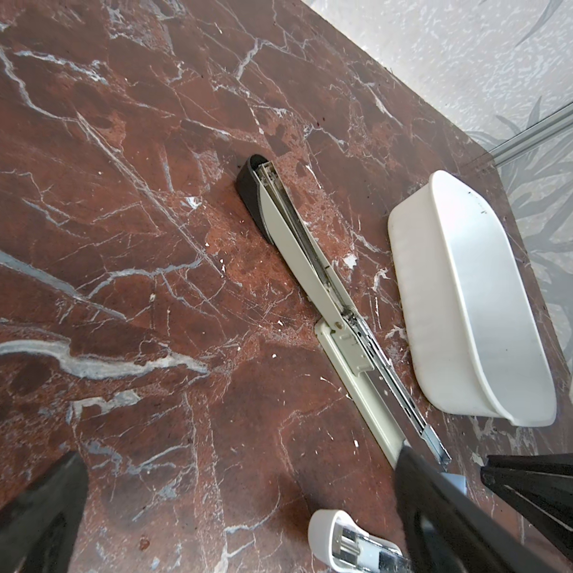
The white tub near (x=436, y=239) is located thirty-one centimetres from the end effector's fingertips.
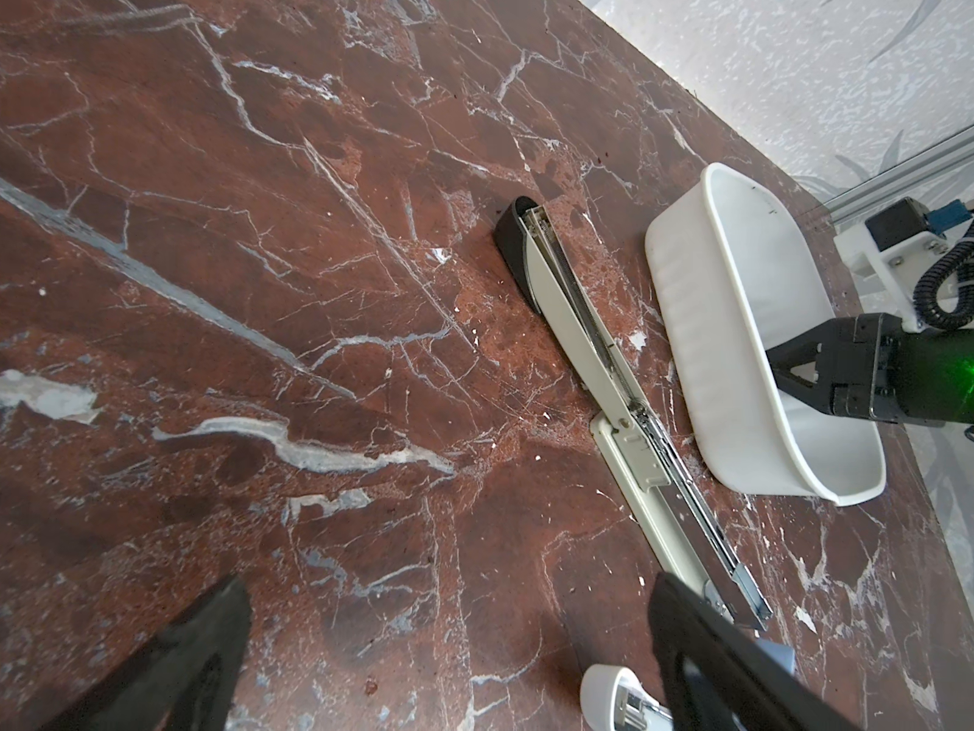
The white tub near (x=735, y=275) is located twenty-nine centimetres from the end effector's fingertips.
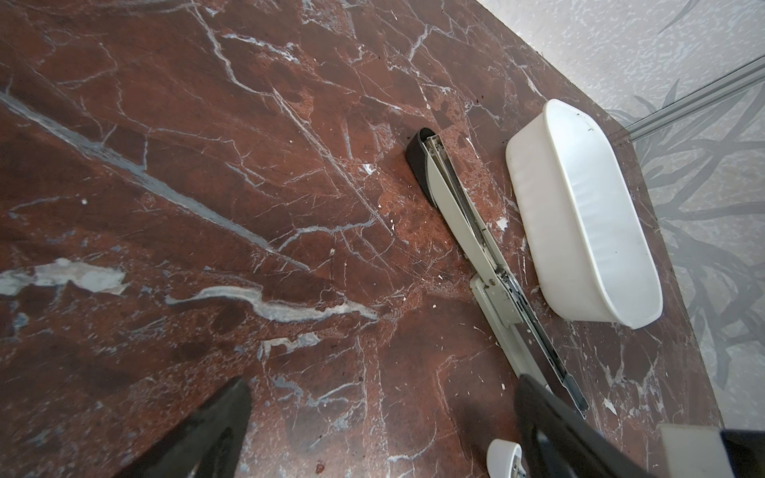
The long stapler is located eighteen centimetres from the end effector's fingertips.
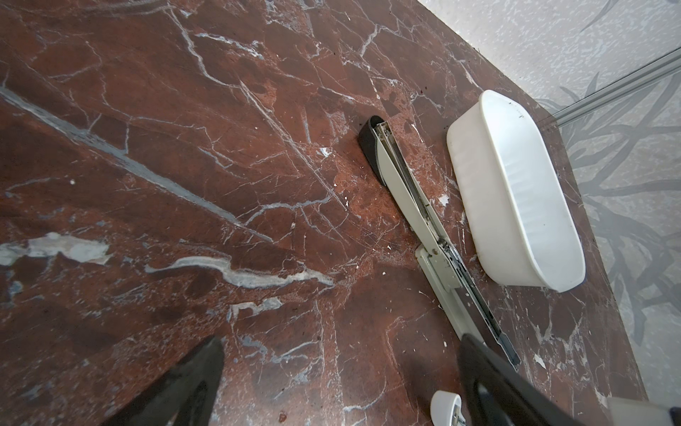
The white tub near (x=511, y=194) is located twenty-seven centimetres from the end effector's fingertips.
